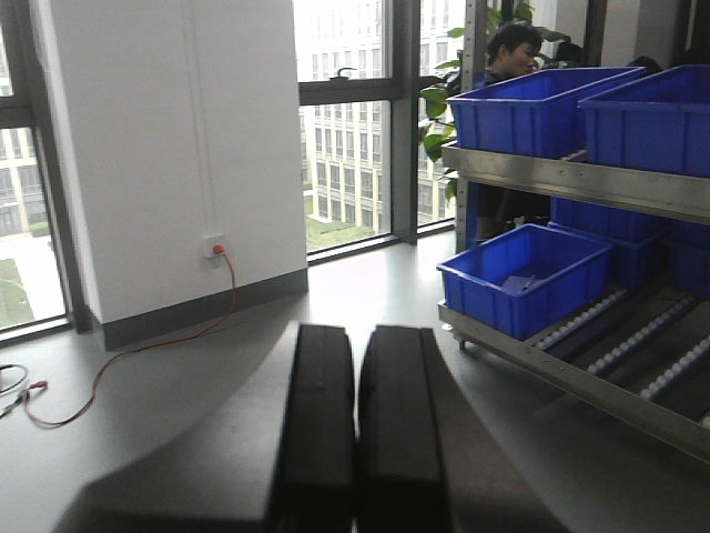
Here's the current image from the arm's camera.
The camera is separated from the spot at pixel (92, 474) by 1.47 m.
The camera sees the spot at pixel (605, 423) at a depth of 1.56 m.
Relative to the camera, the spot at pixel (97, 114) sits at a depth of 1.99 m.
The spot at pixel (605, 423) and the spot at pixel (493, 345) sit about 0.36 m from each other.
